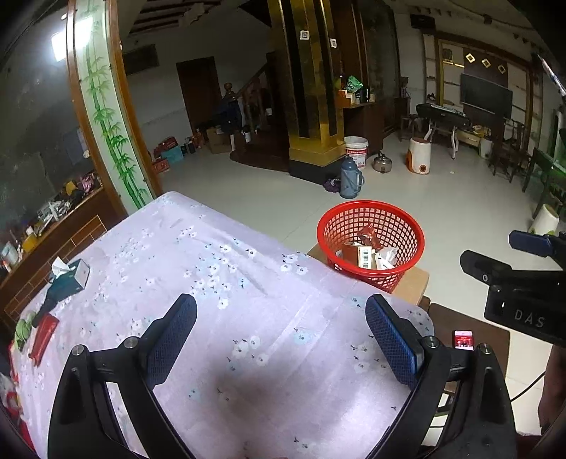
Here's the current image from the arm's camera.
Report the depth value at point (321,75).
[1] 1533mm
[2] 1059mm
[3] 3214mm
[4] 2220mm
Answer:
1
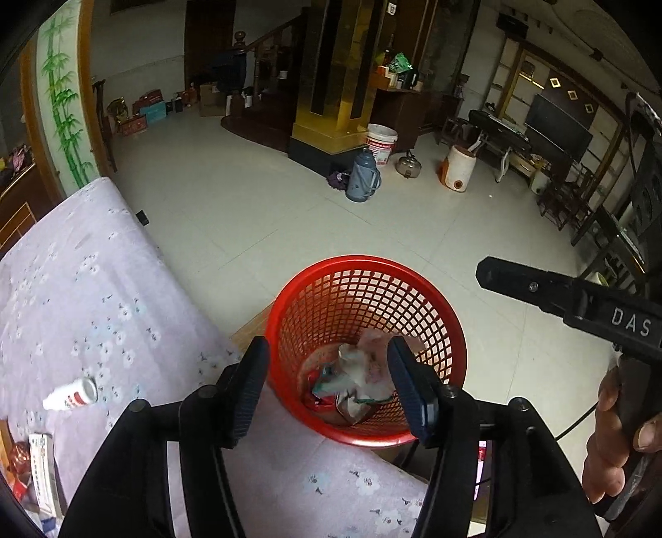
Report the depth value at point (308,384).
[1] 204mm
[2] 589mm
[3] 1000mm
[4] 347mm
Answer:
4
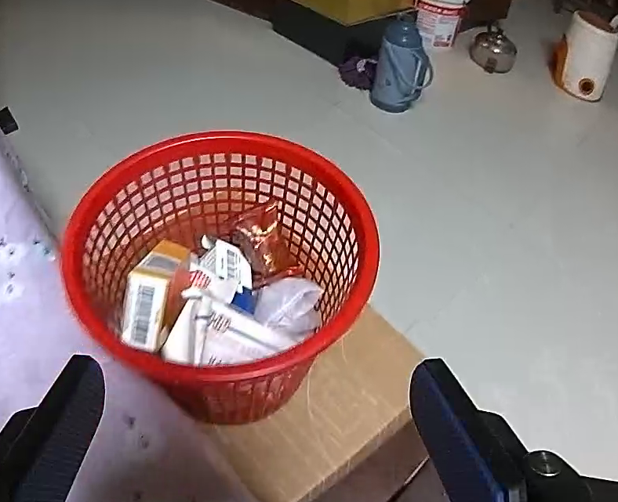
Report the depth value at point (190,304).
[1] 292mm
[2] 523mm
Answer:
1
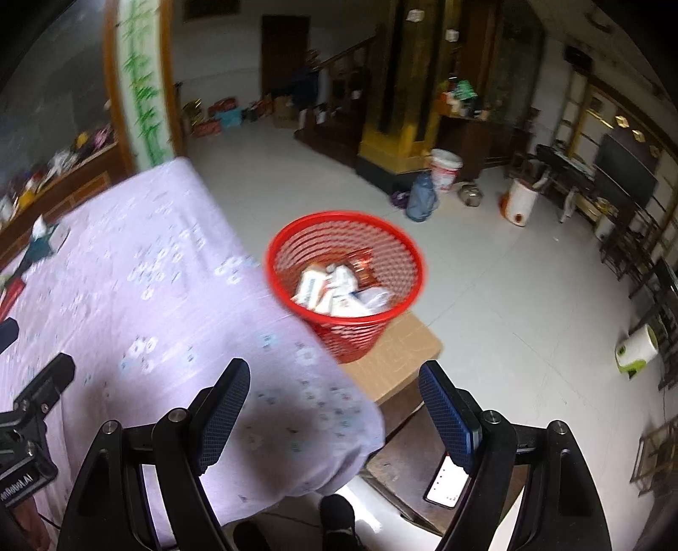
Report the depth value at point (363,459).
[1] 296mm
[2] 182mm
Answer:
1
